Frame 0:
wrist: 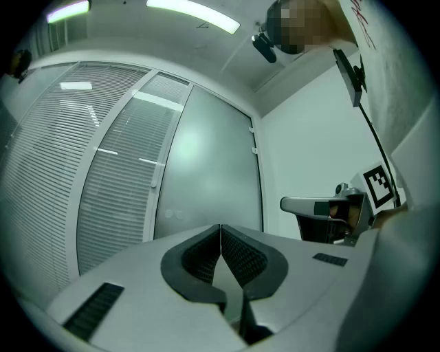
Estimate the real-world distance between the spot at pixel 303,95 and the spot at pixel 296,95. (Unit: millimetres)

119 mm

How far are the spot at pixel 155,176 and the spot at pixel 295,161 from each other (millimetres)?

1230 mm

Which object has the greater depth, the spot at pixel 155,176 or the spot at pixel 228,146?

the spot at pixel 228,146

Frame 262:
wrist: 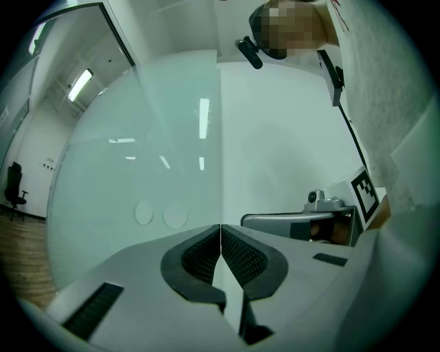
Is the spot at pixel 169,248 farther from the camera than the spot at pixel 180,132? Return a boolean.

false

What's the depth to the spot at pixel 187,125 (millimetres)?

471 mm

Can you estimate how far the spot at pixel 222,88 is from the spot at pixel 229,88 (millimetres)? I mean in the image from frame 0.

193 mm

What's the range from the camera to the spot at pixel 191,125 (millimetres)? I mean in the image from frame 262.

470 mm

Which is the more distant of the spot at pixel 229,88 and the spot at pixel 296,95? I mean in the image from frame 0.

the spot at pixel 229,88

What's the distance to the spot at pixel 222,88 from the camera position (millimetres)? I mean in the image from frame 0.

1220 mm

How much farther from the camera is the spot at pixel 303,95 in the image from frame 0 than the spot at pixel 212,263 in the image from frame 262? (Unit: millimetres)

840 mm

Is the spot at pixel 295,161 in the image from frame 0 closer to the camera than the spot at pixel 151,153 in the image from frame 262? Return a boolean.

false

